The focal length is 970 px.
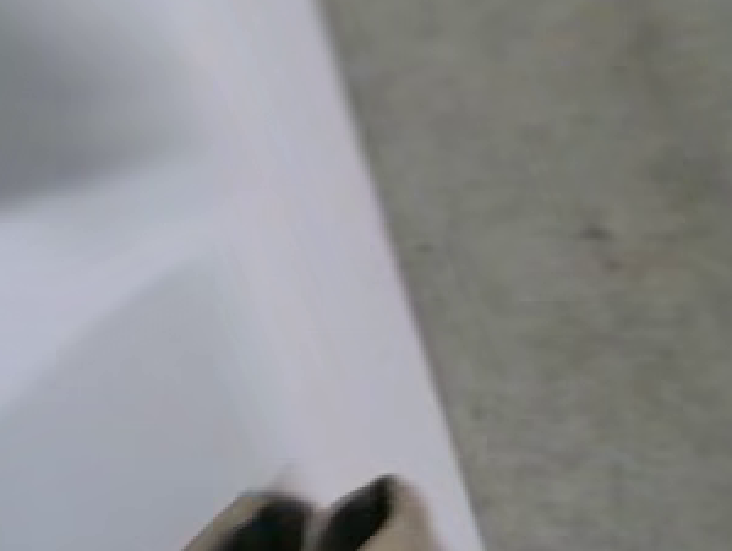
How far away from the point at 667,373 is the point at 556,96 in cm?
15.4

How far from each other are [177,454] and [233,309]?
0.067 m

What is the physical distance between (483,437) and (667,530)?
10.7 cm

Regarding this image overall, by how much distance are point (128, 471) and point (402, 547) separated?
0.076 metres

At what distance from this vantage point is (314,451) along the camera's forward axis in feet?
1.238

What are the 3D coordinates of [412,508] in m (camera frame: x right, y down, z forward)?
(0.012, 0.061, 0.263)

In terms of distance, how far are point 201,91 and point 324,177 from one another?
114 millimetres

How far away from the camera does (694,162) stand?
472 millimetres

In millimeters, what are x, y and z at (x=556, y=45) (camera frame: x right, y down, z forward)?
(96, -116, 476)

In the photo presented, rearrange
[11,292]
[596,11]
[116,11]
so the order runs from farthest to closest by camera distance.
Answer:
[596,11], [116,11], [11,292]

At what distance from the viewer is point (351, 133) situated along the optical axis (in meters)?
0.508

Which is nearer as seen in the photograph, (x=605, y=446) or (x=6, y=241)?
(x=6, y=241)

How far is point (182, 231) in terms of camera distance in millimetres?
319

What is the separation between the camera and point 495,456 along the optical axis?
1.792 feet

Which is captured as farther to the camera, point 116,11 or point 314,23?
point 314,23

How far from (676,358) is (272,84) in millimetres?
250

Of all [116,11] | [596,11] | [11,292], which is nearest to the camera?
[11,292]

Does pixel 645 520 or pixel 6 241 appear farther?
pixel 645 520

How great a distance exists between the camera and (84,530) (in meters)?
0.244

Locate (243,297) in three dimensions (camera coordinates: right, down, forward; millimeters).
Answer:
(-44, 7, 349)

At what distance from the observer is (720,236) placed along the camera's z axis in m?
0.478

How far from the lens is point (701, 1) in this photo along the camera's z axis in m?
0.450

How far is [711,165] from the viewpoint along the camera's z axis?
0.470 metres
